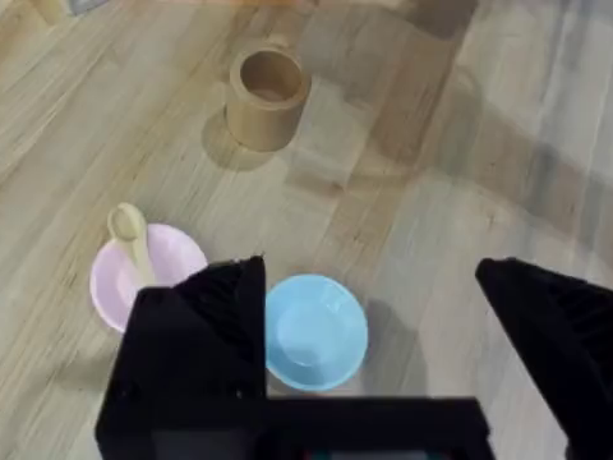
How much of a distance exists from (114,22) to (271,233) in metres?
0.231

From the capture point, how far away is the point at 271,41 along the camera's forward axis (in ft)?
1.360

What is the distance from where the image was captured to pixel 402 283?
359mm

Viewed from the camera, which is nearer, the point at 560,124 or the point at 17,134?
the point at 17,134

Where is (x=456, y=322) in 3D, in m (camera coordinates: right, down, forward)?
(0.111, 0.069, 0.357)

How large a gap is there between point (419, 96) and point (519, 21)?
0.502 ft

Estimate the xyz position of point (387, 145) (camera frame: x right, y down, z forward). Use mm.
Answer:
(68, -71, 400)

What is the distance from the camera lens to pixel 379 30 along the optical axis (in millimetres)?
444

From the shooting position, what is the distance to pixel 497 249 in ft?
1.265

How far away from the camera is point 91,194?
0.332m

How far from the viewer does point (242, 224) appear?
0.348 metres

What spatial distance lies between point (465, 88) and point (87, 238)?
1.146ft

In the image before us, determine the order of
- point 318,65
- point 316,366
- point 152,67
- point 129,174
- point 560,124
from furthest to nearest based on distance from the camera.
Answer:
point 560,124 > point 318,65 > point 152,67 > point 129,174 > point 316,366

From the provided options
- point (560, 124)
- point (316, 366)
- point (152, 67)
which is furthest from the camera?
point (560, 124)

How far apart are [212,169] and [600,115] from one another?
365 mm

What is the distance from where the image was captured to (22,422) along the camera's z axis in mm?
272

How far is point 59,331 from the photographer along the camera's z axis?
295 millimetres

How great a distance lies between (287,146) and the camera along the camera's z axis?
381mm

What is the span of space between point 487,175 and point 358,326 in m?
0.181

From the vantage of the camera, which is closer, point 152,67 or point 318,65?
point 152,67

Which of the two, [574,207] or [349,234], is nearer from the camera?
[349,234]

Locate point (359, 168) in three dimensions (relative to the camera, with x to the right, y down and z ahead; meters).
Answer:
(0.043, -0.051, 0.387)

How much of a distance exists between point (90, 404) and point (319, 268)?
18.0cm
